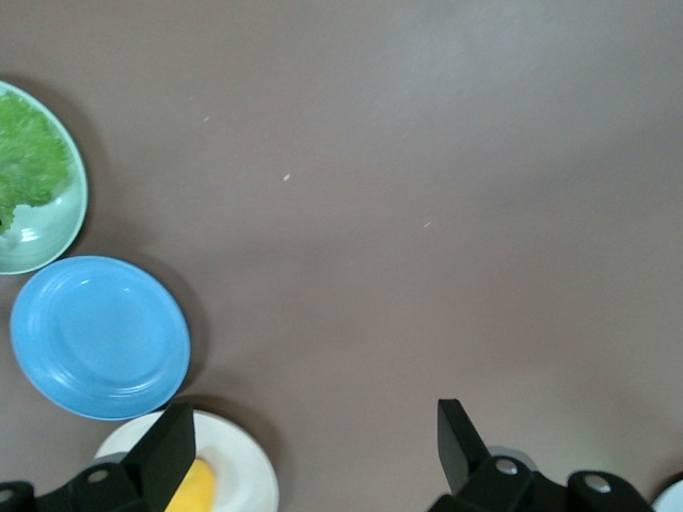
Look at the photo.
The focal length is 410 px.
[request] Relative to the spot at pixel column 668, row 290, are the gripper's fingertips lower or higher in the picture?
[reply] The gripper's fingertips are lower in the picture.
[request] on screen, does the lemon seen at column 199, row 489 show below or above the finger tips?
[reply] In the image, the lemon seen at column 199, row 489 is below the finger tips.
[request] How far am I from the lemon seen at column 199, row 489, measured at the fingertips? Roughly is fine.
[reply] Distance from the claw tips to the lemon seen at column 199, row 489 is estimated at 0.40 meters.
